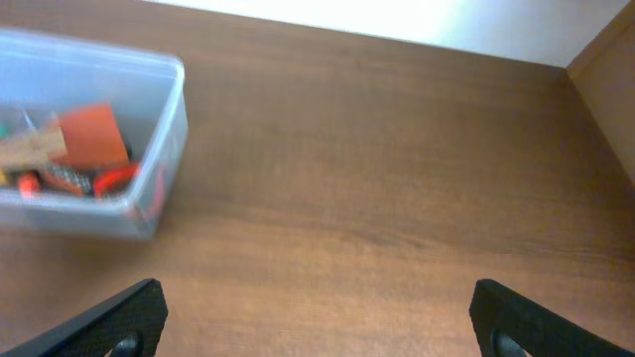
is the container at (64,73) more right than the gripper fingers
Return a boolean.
false

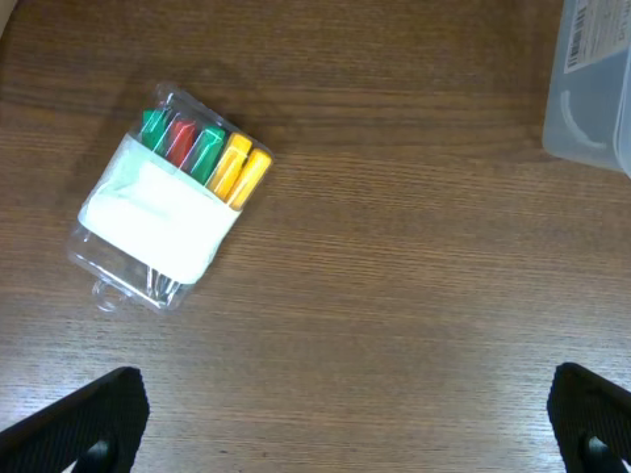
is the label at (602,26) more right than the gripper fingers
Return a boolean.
true

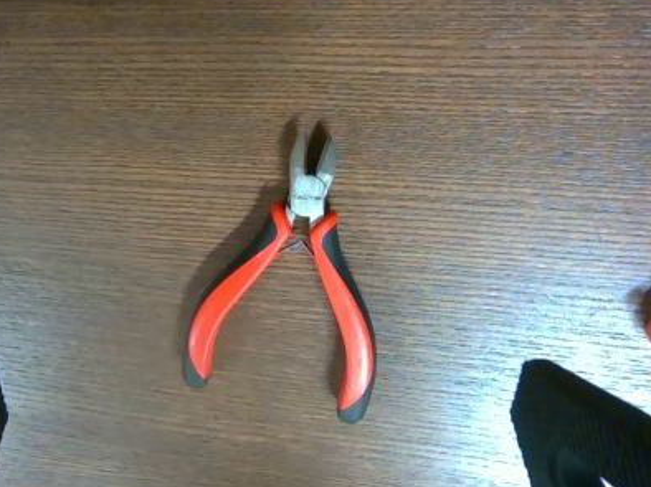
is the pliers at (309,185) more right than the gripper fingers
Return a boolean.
true

